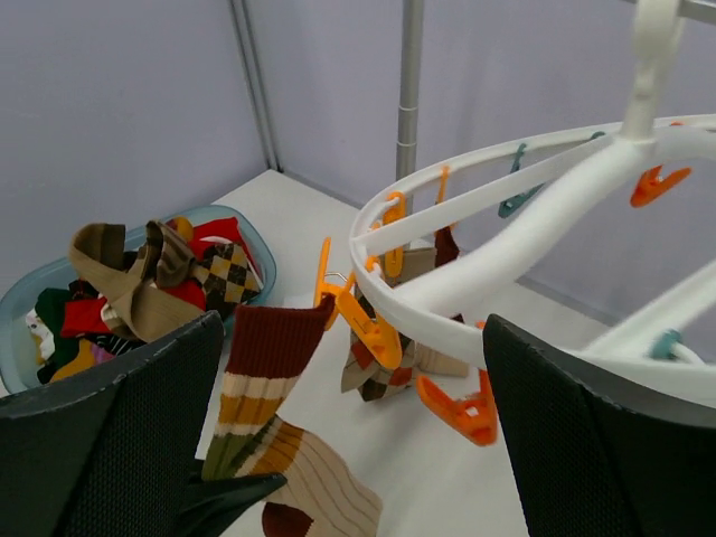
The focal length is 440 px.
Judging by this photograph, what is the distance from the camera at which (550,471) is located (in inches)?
3.67

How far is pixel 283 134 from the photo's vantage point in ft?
3.00

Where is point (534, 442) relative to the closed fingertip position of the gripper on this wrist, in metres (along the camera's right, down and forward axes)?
(0.044, 0.023, -0.047)

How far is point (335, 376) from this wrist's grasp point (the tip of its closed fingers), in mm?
447

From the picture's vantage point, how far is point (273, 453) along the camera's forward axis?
0.26m

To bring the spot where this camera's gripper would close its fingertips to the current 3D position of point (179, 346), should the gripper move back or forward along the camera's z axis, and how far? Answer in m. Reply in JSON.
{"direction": "back", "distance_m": 0.039}

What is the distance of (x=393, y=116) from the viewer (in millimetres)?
696

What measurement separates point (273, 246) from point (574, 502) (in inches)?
28.48

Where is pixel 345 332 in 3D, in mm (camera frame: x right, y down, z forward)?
(-21, 93, 629)

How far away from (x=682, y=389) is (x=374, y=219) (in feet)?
0.61

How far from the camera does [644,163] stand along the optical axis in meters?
0.24

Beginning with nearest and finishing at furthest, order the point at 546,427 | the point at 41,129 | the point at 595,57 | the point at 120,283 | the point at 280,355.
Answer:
the point at 546,427
the point at 280,355
the point at 595,57
the point at 120,283
the point at 41,129

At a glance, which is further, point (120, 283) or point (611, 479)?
point (120, 283)

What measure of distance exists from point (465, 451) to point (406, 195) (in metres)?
0.32

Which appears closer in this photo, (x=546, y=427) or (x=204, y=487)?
(x=546, y=427)

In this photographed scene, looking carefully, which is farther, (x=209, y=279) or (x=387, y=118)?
(x=387, y=118)

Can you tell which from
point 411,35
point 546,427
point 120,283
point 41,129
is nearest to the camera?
point 546,427

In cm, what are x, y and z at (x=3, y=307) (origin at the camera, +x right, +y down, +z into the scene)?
(-48.1, 5.3, 58.6)

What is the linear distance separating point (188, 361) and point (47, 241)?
75.3cm

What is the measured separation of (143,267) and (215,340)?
1.580ft

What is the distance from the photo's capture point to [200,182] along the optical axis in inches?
34.64

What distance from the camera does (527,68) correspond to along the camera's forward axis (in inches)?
20.44

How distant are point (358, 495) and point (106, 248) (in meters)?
0.46

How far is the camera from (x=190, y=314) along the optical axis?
53.4 centimetres

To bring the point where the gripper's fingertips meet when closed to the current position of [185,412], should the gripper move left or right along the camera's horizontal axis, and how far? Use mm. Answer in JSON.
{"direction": "left", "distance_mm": 42}

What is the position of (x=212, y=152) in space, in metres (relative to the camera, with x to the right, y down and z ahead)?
(-0.293, -0.229, 0.867)

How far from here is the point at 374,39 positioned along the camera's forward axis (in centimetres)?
63.6
